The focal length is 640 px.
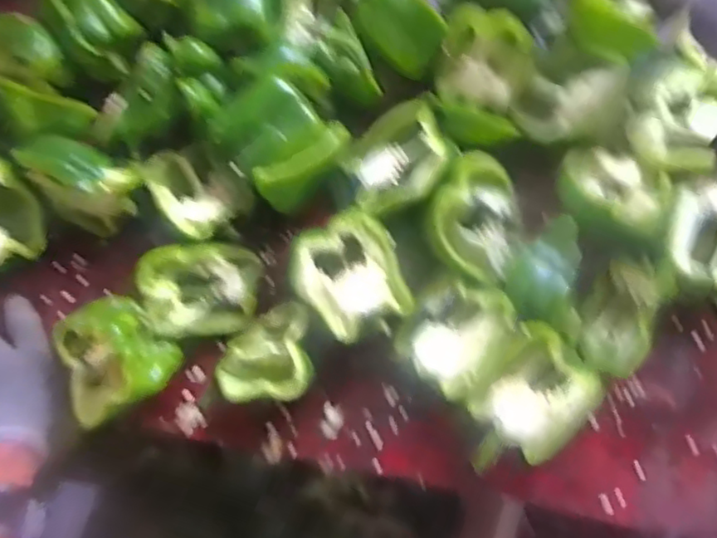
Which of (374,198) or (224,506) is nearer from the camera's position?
(374,198)

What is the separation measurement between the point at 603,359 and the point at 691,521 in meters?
0.138

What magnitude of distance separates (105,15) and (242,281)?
254 mm

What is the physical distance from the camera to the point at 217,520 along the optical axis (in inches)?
27.52

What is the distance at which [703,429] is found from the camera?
493 mm

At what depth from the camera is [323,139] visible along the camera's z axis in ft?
1.613

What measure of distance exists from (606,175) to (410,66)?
0.183 m

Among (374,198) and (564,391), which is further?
(374,198)

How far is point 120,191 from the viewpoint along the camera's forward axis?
0.522m

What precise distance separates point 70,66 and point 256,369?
31.6 cm

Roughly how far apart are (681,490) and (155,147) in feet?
1.664

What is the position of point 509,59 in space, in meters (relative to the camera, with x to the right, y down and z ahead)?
(0.126, -0.175, 0.525)

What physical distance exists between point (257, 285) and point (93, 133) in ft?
0.642

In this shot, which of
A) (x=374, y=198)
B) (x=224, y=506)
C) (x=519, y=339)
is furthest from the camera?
(x=224, y=506)

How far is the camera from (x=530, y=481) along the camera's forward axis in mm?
515

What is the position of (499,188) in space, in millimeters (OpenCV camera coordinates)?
(112, -64, 502)

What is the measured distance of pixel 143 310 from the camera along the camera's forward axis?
472mm

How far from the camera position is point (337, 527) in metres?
0.702

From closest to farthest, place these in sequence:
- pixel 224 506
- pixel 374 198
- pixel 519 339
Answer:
1. pixel 519 339
2. pixel 374 198
3. pixel 224 506

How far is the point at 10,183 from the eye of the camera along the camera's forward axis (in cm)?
54.9

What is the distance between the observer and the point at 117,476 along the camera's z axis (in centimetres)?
76.6

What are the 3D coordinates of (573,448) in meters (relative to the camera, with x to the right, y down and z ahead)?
(0.174, 0.146, 0.510)
